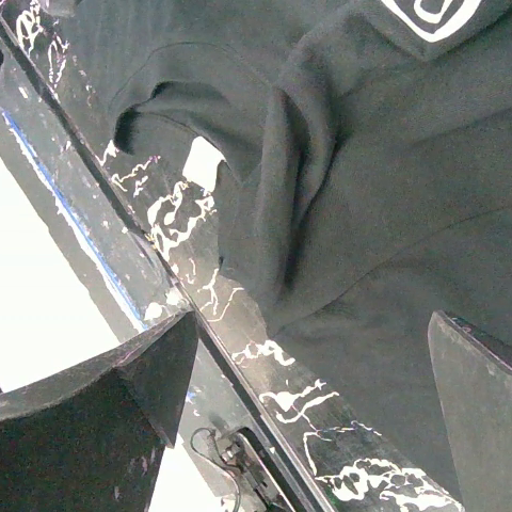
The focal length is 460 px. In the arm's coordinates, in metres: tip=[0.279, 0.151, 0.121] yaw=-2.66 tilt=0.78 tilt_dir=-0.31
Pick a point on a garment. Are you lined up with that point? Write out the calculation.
Garment: pixel (458, 139)
Going straight down, the gripper lands at: (431, 239)
Offset right in the image ≈ 0.010 m
Offset up in the image ≈ 0.050 m
Image right, in the arm's axes = (cos(yaw), sin(yaw)) = (cos(-2.66), sin(-2.66)) = (-0.886, -0.463)
Image up, in the arm's axes = (-sin(yaw), cos(yaw)) = (0.463, -0.886)
Move = offset right × image right + offset up × image up = 0.010 × (-0.886, -0.463) + 0.050 × (0.463, -0.886) = (0.014, -0.049) m
New position = tip + move = (0.279, 0.151) + (0.014, -0.049) = (0.293, 0.102) m
Distance to move = √(0.014² + (-0.049)²) = 0.051 m
Lined up (within 0.02 m)? 0.051 ≥ 0.02, so no
